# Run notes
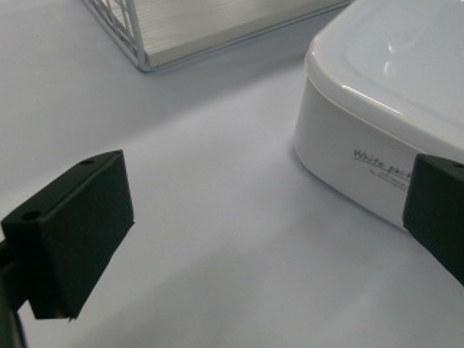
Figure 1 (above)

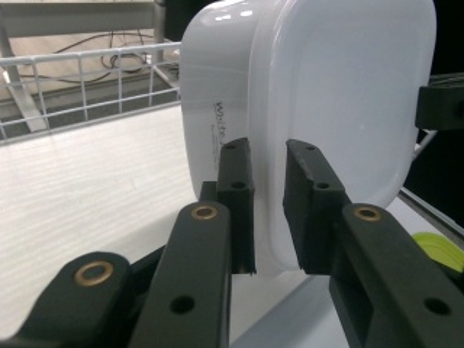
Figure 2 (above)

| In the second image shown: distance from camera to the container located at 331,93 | 148mm. |
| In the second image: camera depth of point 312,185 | 82mm. |
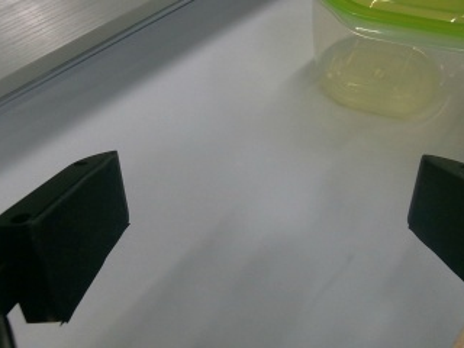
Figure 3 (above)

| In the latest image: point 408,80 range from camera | 180mm. |
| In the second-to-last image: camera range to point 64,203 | 406mm. |
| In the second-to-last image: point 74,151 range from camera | 473mm. |
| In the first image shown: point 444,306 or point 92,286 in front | Point 92,286. |
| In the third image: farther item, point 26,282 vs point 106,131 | Point 106,131. |
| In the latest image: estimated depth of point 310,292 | 122mm. |
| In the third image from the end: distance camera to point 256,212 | 154mm. |
